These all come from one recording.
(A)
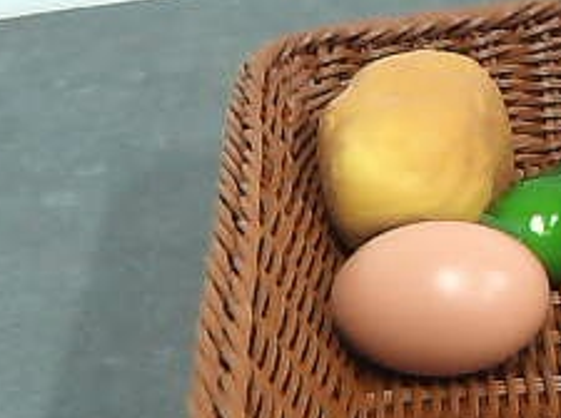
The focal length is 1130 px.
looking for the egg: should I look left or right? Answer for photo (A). right
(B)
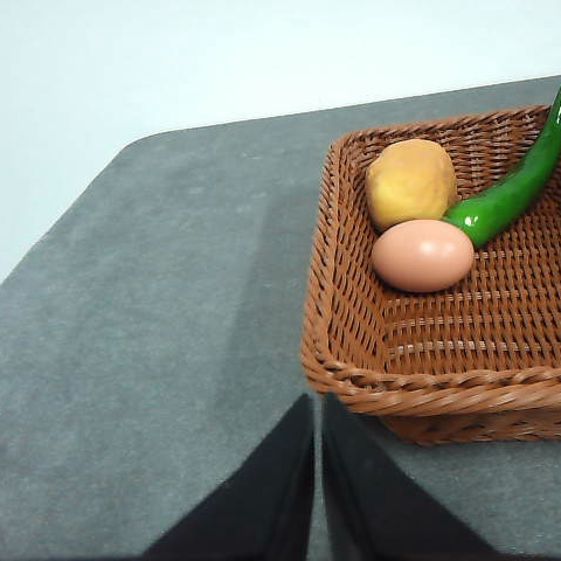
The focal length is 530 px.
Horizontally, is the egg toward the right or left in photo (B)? right
